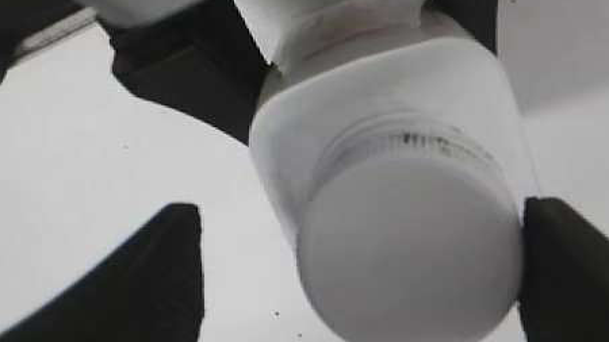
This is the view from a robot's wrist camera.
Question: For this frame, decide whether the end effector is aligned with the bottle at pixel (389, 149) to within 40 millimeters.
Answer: Yes.

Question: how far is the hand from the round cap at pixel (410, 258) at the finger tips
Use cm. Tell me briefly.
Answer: From the end effector fingertips to the round cap at pixel (410, 258) it is 1.0 centimeters.

